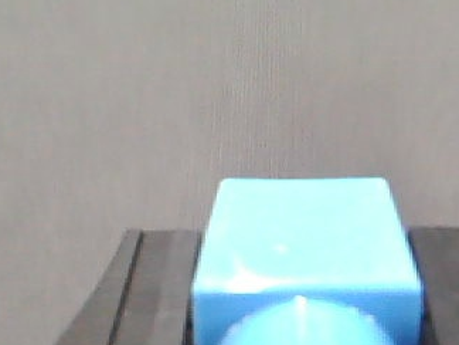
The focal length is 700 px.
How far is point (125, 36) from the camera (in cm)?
40.9
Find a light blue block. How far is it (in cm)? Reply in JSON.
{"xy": [325, 240], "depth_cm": 10.4}
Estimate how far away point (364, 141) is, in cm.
35.5
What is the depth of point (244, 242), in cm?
10.3
